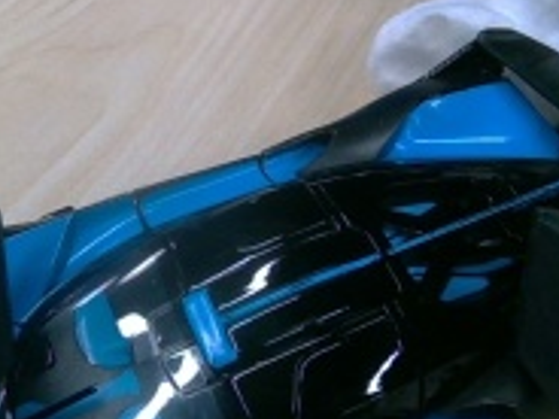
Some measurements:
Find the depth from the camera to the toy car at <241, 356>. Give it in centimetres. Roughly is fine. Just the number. 8
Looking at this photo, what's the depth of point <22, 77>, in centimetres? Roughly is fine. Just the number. 15
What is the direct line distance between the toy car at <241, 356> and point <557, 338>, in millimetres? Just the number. 40
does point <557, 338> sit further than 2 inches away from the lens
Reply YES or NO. YES.
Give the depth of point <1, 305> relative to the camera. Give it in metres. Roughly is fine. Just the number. 0.08
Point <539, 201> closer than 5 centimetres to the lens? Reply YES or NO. NO.
